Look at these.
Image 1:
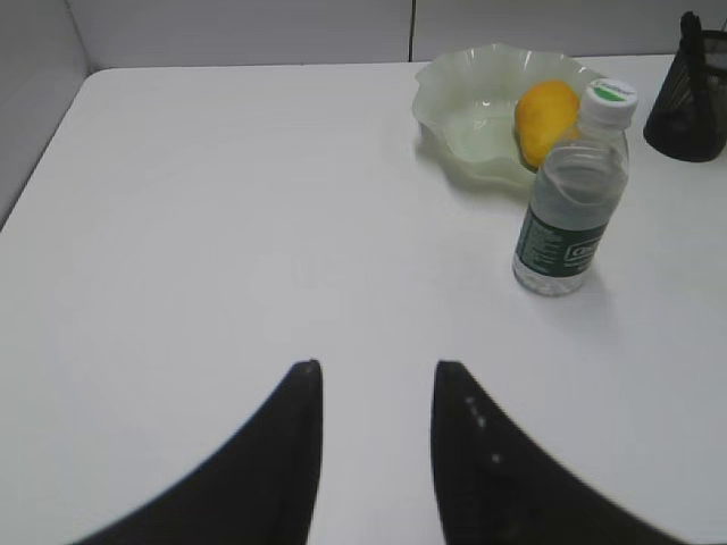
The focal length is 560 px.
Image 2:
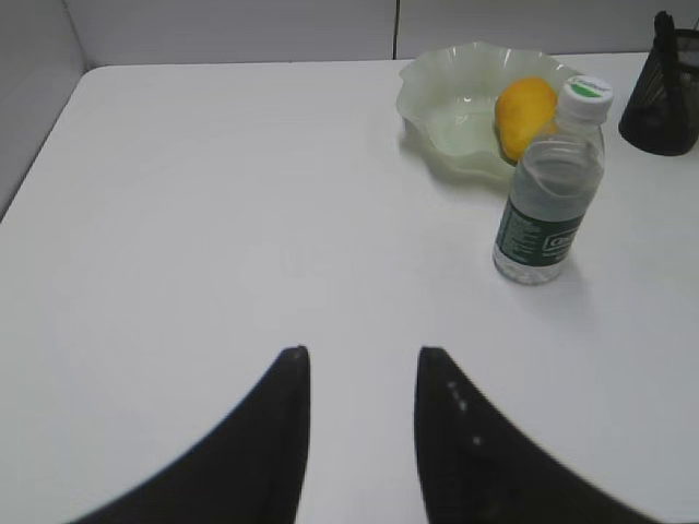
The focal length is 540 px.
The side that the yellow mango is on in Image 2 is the right.
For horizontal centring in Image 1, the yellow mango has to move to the left.
